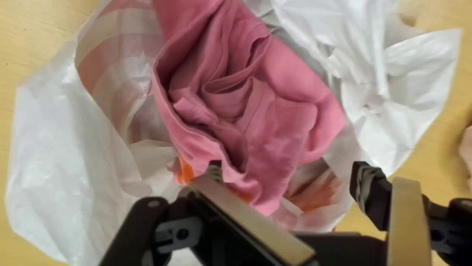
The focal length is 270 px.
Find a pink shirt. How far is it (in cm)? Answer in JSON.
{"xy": [280, 122], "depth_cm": 24.7}
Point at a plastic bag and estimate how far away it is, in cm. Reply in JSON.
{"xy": [55, 166], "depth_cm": 17.7}
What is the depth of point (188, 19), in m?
0.235
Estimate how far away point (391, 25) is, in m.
0.234
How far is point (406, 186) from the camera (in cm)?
12.0
